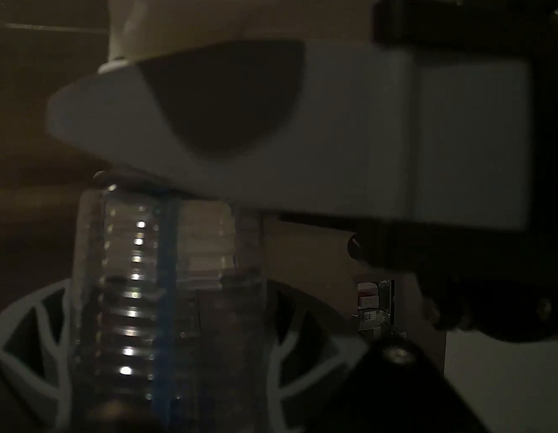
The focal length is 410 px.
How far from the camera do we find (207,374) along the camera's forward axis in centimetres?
9.3

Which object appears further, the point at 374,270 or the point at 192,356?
the point at 374,270

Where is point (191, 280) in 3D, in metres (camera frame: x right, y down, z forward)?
(-0.019, 0.015, 0.093)

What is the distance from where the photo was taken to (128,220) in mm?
91

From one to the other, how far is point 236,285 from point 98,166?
0.138 metres

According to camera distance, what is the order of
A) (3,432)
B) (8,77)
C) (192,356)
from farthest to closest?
(8,77) > (192,356) > (3,432)

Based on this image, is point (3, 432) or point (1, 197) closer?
point (3, 432)

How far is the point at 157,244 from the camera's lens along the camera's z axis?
92mm

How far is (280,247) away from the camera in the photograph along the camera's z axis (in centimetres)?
24.3

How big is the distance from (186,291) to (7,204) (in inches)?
5.80

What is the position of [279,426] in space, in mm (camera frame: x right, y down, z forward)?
(1, 37, 76)

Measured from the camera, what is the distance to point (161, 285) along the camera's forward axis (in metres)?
0.091

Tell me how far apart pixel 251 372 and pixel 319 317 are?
0.020 meters

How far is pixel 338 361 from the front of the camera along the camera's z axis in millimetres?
87

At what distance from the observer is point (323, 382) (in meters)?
0.085

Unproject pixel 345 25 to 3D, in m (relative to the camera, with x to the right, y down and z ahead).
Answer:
(0.044, -0.115, 0.250)

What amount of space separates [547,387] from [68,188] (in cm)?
50.0

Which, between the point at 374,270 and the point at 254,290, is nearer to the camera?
the point at 254,290

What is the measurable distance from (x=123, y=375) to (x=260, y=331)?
33 millimetres

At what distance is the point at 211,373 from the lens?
0.093 metres

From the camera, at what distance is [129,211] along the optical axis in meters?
0.091

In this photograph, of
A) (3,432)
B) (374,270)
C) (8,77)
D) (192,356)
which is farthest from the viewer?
(374,270)

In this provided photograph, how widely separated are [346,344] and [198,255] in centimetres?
3.6
